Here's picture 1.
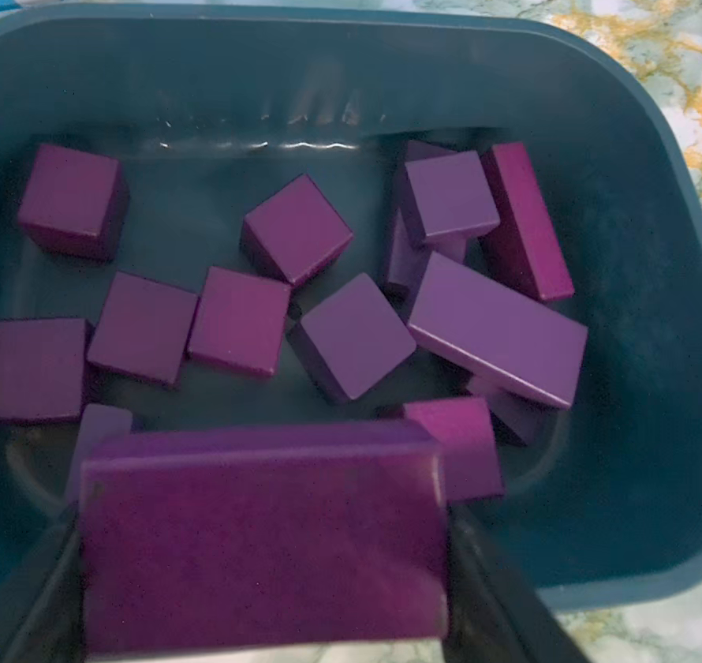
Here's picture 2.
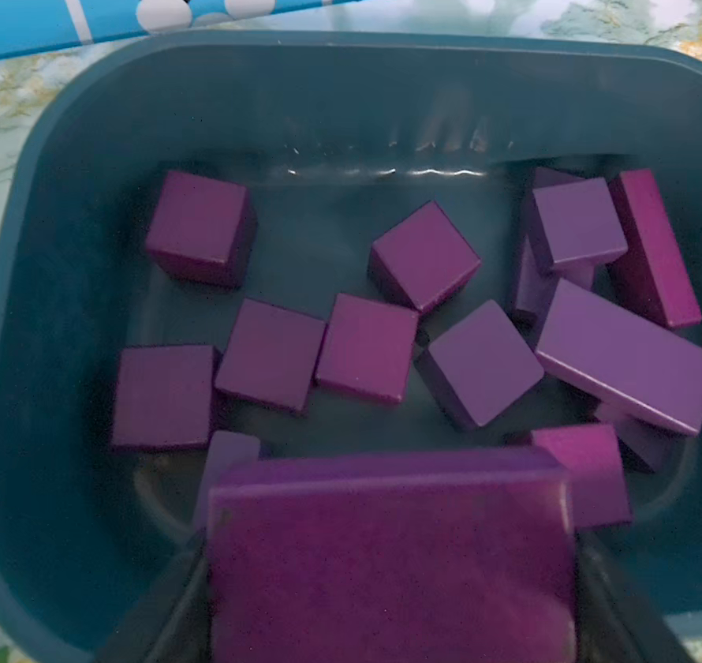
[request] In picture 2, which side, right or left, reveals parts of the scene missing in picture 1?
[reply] left
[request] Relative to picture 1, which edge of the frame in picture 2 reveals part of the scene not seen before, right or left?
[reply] left
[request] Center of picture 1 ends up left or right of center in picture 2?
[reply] right
